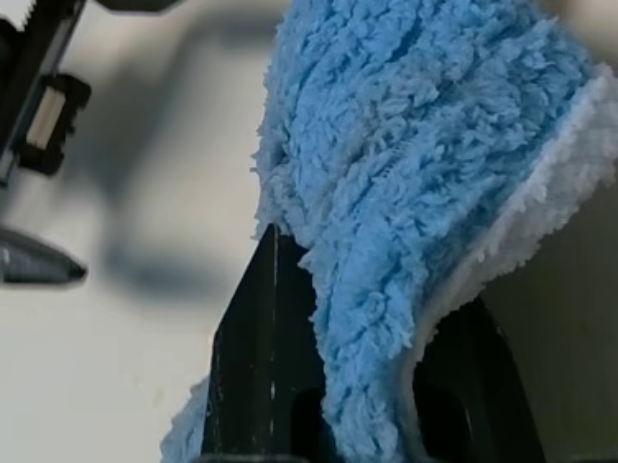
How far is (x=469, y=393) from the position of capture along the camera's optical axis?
0.261 ft

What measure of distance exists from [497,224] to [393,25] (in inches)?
1.27

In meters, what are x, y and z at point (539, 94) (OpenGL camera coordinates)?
(0.029, 0.017, -0.080)

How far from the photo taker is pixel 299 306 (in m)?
0.087

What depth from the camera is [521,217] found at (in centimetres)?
7.9

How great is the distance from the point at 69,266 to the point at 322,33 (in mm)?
109

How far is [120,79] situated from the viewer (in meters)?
0.285

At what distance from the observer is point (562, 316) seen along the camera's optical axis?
128mm

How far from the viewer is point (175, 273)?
21.4 cm

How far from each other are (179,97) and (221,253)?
77 mm

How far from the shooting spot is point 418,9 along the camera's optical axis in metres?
0.090

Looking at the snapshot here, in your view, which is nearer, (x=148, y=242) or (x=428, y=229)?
(x=428, y=229)

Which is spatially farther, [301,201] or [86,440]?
[86,440]

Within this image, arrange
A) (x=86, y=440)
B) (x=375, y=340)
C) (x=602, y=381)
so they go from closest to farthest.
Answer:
(x=375, y=340)
(x=602, y=381)
(x=86, y=440)

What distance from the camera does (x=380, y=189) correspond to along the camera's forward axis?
0.263ft

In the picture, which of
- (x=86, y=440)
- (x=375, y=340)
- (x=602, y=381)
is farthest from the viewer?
(x=86, y=440)

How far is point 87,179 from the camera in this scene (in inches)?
10.83

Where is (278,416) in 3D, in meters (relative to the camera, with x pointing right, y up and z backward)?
(-0.003, -0.021, -0.075)

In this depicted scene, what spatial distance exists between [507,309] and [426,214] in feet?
0.220

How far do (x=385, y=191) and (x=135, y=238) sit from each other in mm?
173

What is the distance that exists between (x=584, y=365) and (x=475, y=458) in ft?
0.195

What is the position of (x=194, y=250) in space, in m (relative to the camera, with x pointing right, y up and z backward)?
(-0.037, -0.006, -0.211)

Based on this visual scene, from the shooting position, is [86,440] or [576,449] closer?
[576,449]
